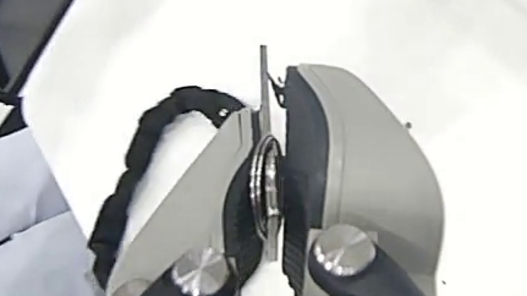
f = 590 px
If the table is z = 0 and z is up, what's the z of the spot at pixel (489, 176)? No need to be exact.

Around 0 cm.

